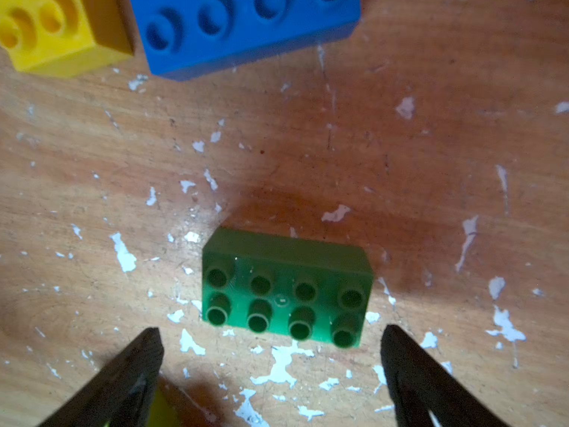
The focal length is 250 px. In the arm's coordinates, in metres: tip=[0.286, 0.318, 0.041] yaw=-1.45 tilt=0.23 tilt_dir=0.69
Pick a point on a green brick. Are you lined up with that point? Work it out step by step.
Green brick: pixel (284, 285)
Going straight down, the gripper lands at: (276, 333)
Offset right in the image ≈ 0.002 m
Offset up in the image ≈ 0.020 m
Image right, in the arm's axes = (cos(yaw), sin(yaw)) = (cos(-1.45), sin(-1.45)) = (0.121, -0.993)
Image up, in the arm's axes = (-sin(yaw), cos(yaw)) = (0.993, 0.121)
Move = offset right × image right + offset up × image up = 0.002 × (0.121, -0.993) + 0.020 × (0.993, 0.121) = (0.020, 0.000) m
Target = tip + move = (0.286, 0.318) + (0.020, 0.000) = (0.306, 0.318) m
Length of the move = √(0.020² + 0.000²) = 0.02000 m
Lined up (within 0.02 m)? 0.02000 ≥ 0.02, so no
